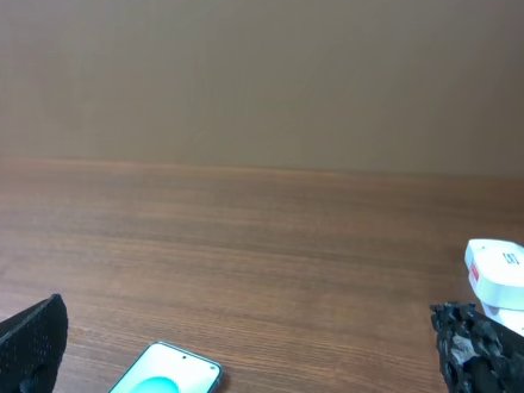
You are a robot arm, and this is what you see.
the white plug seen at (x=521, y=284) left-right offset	Right: 20.5 cm
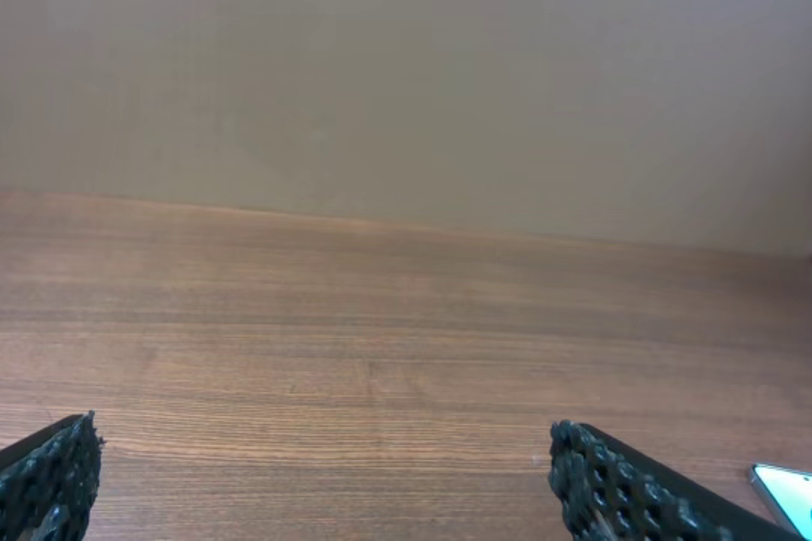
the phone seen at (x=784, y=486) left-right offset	Right: 29.6 cm
